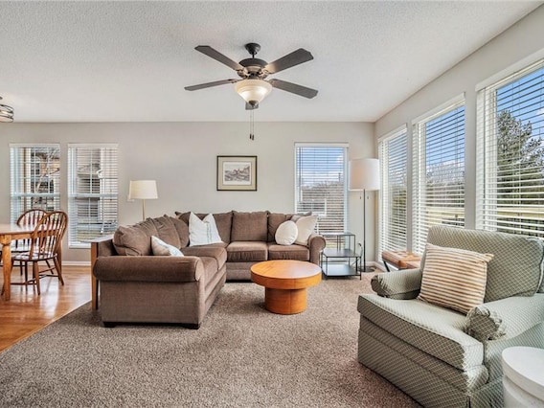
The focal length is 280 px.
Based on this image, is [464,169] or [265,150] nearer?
[464,169]

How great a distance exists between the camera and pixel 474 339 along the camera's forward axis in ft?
4.80

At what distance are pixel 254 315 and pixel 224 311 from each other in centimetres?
32

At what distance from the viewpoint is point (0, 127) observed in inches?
196

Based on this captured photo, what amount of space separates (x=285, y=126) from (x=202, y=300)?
3.44 metres

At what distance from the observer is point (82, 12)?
206 centimetres

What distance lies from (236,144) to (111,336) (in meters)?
3.50

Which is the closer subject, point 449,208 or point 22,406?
point 22,406

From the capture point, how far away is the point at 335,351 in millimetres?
2218

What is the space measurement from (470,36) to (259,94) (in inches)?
71.6

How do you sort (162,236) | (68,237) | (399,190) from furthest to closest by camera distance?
(68,237) > (399,190) > (162,236)

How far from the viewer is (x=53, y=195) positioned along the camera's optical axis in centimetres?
504

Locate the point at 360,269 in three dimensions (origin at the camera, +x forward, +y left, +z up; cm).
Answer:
(443, -137, -102)

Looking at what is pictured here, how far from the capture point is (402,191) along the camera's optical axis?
4.16 meters

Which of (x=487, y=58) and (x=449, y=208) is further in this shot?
(x=449, y=208)

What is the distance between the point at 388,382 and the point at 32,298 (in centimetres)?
397

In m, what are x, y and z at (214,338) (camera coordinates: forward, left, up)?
(2.40, 0.49, -1.14)

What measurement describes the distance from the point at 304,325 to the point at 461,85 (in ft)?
9.14

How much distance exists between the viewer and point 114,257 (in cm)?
253

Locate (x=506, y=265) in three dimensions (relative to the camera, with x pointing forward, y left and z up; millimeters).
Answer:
(1833, -1489, -393)

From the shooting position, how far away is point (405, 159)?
4.03 metres

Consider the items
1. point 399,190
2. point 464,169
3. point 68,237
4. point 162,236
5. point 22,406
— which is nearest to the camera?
point 22,406

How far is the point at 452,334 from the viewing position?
1.48 meters
